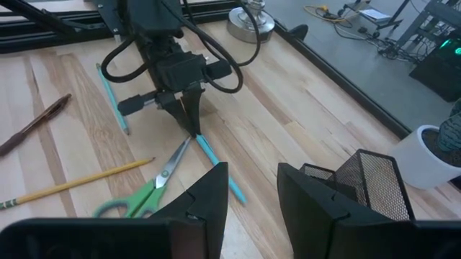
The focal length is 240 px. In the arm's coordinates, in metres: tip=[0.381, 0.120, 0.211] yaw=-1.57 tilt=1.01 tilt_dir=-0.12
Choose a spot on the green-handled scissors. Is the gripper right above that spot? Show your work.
Green-handled scissors: at (140, 203)
Where the gripper would land: (203, 254)
Error right in the picture: about -0.089 m
Error up in the picture: about 0.056 m
Picture right, in the arm's axes = (cos(yaw), sin(yaw)) = (cos(-1.57), sin(-1.57)) = (0.001, -1.000)
Picture up, in the arm's axes = (-sin(yaw), cos(yaw)) = (1.000, 0.001)
Move = error right * picture right + error up * picture up = -0.089 * (0.001, -1.000) + 0.056 * (1.000, 0.001) = (0.056, 0.089) m
New position = tip + move = (0.381, 0.120) + (0.056, 0.089) = (0.437, 0.209) m
Length of the move = sqrt(0.056^2 + 0.089^2) = 0.105 m
Lined up (within 0.02 m)? 0.105 >= 0.02, so no
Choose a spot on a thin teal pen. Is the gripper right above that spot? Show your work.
Thin teal pen: at (109, 92)
Where the gripper would land: (203, 254)
Error right in the picture: about -0.187 m
Error up in the picture: about 0.253 m
Picture right, in the arm's axes = (cos(yaw), sin(yaw)) = (cos(-1.57), sin(-1.57)) = (0.001, -1.000)
Picture up, in the arm's axes = (-sin(yaw), cos(yaw)) = (1.000, 0.001)
Move = error right * picture right + error up * picture up = -0.187 * (0.001, -1.000) + 0.253 * (1.000, 0.001) = (0.253, 0.187) m
New position = tip + move = (0.381, 0.120) + (0.253, 0.187) = (0.634, 0.307) m
Length of the move = sqrt(0.253^2 + 0.187^2) = 0.315 m
Lined up (within 0.02 m)? 0.315 >= 0.02, so no
